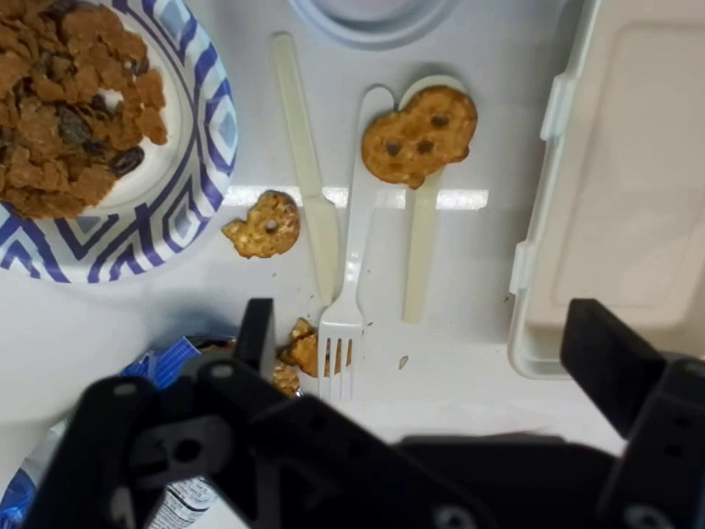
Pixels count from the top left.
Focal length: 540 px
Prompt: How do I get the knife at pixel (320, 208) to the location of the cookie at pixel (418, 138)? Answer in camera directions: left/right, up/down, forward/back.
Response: 5.0 cm to the right, 3.4 cm up and 1.9 cm back

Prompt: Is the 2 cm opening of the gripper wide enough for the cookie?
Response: no

